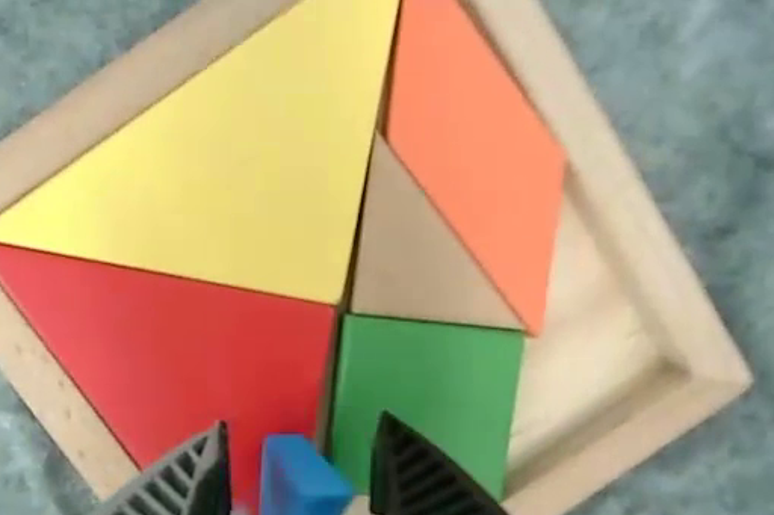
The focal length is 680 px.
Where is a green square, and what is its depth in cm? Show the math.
Location: (446, 378)
Edges: (334, 401), (511, 418)
Span in the image = sqrt((511 - 334)^2 + (418 - 401)^2) = 178 px
Real span: about 3.6 cm
Depth = focal length * real span / span in the image = 680 * 3.6 / 178 = 13.8 cm
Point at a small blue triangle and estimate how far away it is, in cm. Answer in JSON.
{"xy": [306, 496], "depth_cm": 11.0}
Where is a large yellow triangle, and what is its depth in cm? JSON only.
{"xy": [232, 185], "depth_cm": 12.9}
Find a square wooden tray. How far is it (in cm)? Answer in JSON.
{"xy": [634, 360], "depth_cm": 14.3}
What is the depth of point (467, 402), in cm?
13.5
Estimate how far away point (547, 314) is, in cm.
14.1
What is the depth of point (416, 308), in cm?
13.3
